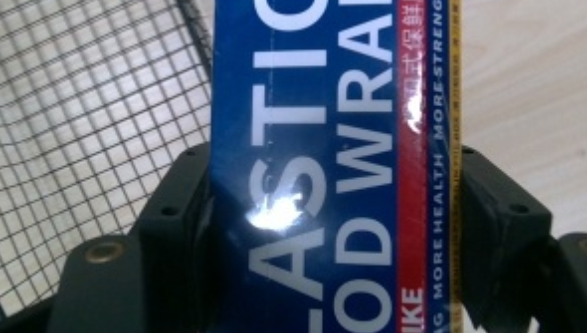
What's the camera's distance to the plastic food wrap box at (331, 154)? 8 centimeters
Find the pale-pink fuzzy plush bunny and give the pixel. no pale-pink fuzzy plush bunny in this image
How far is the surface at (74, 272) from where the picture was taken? 6 centimeters
